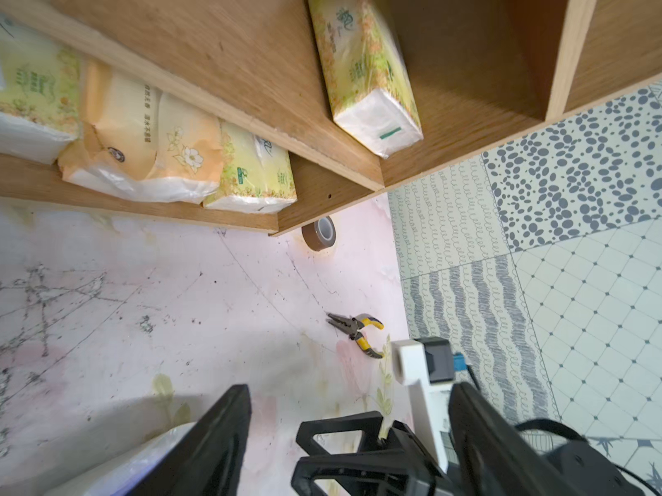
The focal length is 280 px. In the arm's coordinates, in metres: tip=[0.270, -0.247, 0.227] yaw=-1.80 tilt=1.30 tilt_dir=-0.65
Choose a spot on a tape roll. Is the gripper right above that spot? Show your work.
Tape roll: at (320, 231)
Where the gripper would land: (99, 423)
Error right in the image ≈ 0.173 m
Error up in the image ≈ 0.245 m
Image right, in the arm's axes = (cos(yaw), sin(yaw)) = (cos(-1.80), sin(-1.80)) = (-0.227, -0.974)
Image up, in the arm's axes = (-sin(yaw), cos(yaw)) = (0.974, -0.227)
Move = error right × image right + error up × image up = 0.173 × (-0.227, -0.974) + 0.245 × (0.974, -0.227) = (0.199, -0.224) m
Goal = tip + move = (0.270, -0.247) + (0.199, -0.224) = (0.469, -0.471) m
Distance to move = √(0.199² + (-0.224)²) = 0.300 m
Lined up (within 0.02 m)? 0.300 ≥ 0.02, so no
